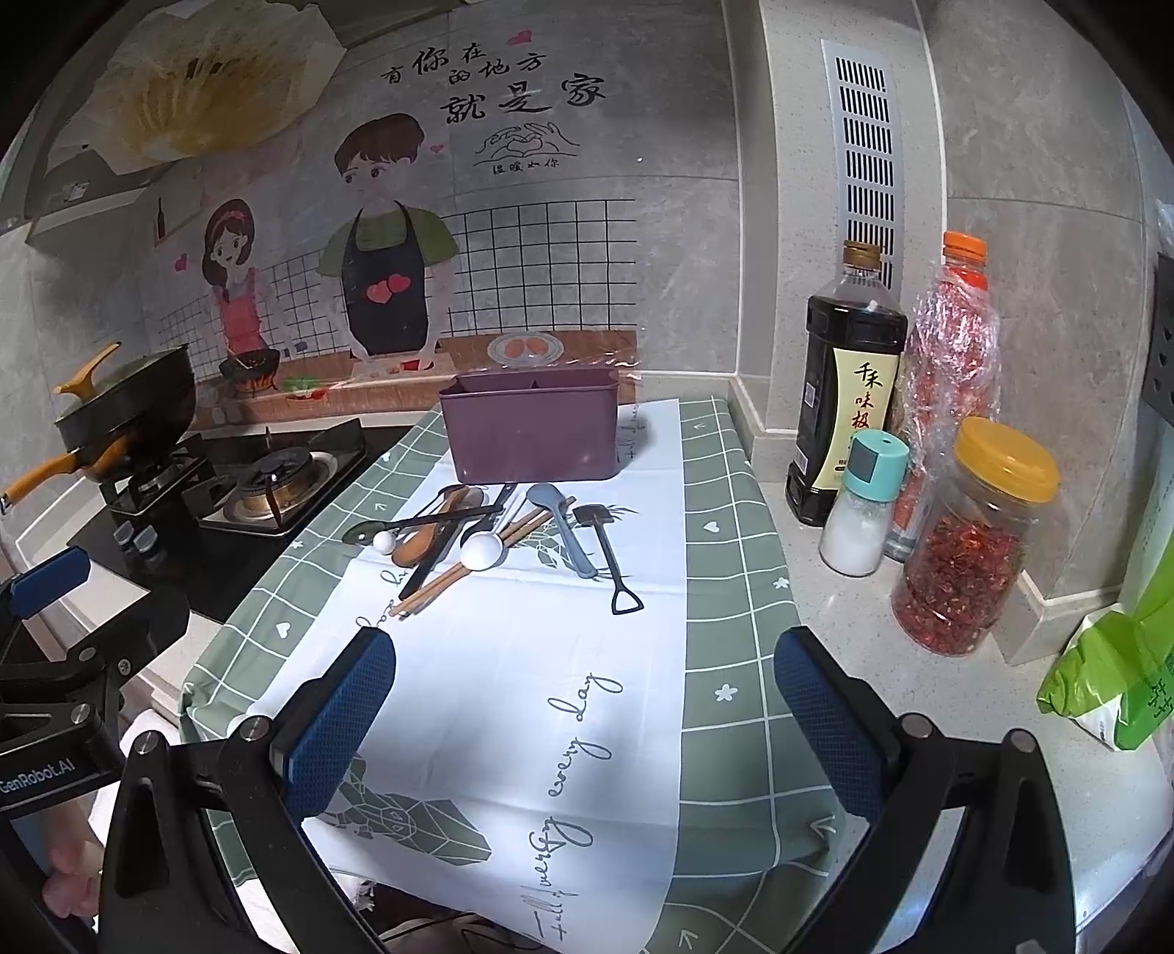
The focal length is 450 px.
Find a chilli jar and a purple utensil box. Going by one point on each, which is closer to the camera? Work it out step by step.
Chilli jar: pixel (969, 544), depth: about 22.2 cm
Purple utensil box: pixel (540, 434), depth: about 46.3 cm
Depths: 22.2 < 46.3
Closer: chilli jar
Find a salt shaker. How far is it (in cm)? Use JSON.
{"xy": [863, 507], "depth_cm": 31.1}
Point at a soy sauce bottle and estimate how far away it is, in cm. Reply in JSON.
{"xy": [844, 397], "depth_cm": 32.8}
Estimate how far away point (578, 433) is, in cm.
46.1
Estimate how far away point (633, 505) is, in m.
0.448
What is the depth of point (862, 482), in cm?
30.1
